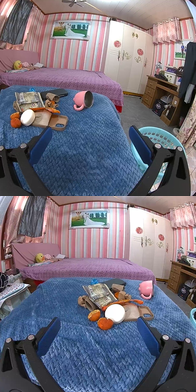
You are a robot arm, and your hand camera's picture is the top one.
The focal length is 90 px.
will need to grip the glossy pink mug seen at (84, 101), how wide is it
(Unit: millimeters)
95 millimeters

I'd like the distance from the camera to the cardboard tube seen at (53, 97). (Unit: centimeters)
40 centimeters

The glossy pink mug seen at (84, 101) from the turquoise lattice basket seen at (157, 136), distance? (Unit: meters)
0.37 meters

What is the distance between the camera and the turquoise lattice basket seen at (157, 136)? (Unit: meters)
0.31 meters

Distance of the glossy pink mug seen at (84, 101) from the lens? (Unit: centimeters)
39 centimeters

